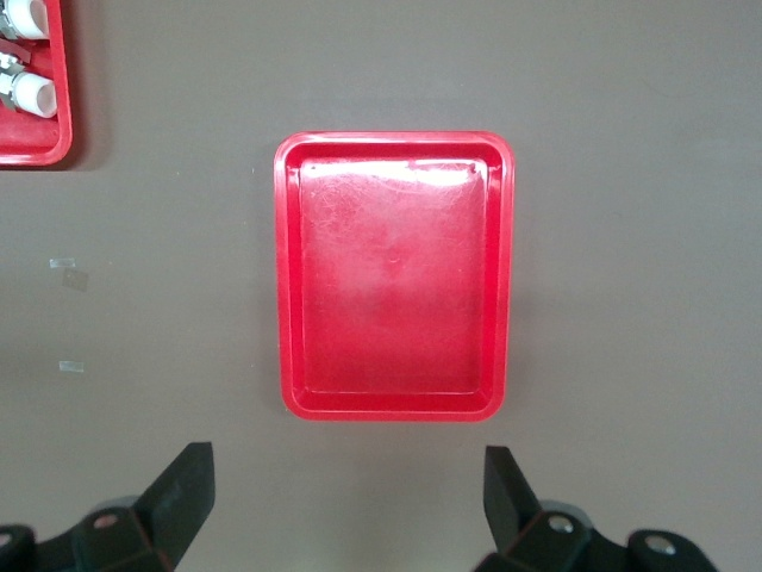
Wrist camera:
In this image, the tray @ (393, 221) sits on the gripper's right.
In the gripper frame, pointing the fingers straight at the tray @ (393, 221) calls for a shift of 26 millimeters right and 93 millimeters up.
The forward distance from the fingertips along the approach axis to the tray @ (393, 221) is 390 millimeters.
